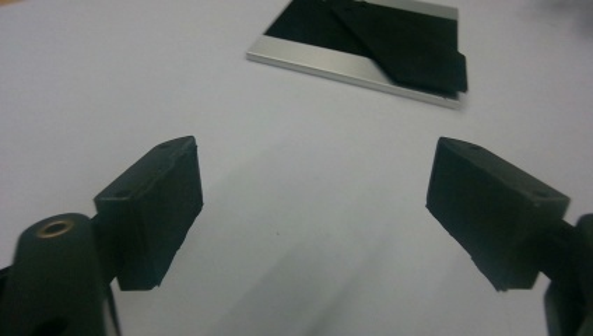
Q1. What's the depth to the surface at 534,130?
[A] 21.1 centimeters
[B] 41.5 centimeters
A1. [A] 21.1 centimeters

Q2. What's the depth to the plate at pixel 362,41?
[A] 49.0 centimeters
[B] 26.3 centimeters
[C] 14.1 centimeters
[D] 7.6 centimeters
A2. [B] 26.3 centimeters

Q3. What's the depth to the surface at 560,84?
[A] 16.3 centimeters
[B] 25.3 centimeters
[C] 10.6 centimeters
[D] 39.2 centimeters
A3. [B] 25.3 centimeters

